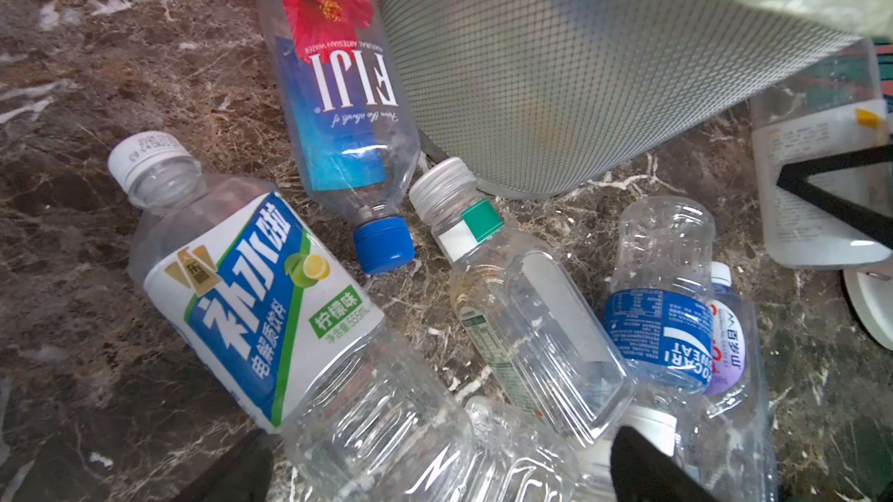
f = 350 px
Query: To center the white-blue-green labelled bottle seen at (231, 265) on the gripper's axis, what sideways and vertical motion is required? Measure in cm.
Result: Left 7.9 cm / up 2.0 cm
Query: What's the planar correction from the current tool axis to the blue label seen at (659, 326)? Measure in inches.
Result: Right 5.5 in / down 2.1 in
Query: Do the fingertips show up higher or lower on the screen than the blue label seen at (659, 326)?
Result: Lower
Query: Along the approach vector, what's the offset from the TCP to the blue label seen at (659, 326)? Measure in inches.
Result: 4.4 in
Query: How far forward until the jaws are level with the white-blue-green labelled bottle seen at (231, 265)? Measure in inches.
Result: 2.3 in
